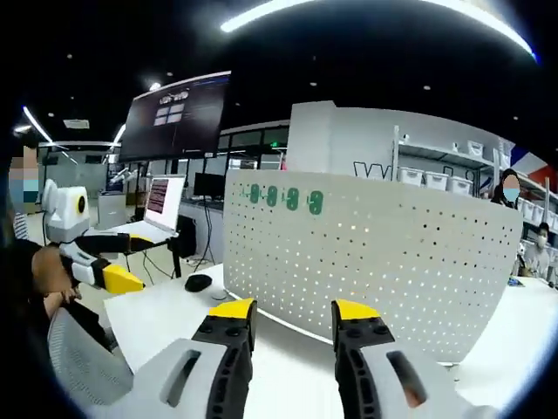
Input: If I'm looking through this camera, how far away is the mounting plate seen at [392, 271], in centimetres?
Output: About 28.0 cm from the camera.
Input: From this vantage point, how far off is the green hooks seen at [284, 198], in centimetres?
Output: Roughly 38.4 cm.
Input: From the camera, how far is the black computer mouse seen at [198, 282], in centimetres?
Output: Maybe 52.2 cm.
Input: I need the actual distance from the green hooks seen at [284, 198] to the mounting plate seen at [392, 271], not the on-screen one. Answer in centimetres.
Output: Best guess: 25.6 cm.
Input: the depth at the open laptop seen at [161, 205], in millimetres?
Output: It's about 687 mm away.
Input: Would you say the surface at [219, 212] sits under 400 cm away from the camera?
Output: Yep
